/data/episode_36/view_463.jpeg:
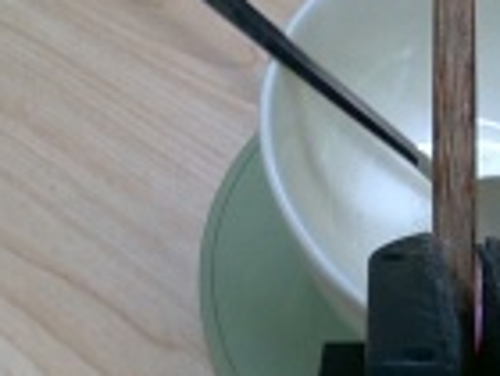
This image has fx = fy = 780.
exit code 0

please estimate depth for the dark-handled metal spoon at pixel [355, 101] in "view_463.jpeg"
18.8 centimetres
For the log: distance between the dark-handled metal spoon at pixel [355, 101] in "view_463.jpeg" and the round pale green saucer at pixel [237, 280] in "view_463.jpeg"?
6.7 centimetres
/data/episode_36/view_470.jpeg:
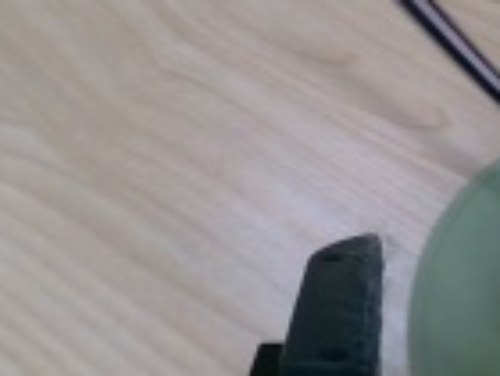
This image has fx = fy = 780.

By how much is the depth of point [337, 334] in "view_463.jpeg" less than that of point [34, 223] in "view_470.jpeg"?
4.4 centimetres
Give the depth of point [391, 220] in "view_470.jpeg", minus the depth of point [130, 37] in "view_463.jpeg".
-4.0 centimetres
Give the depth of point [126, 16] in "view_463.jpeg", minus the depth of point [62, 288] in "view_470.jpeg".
4.8 centimetres
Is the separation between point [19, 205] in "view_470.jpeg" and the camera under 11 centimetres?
no
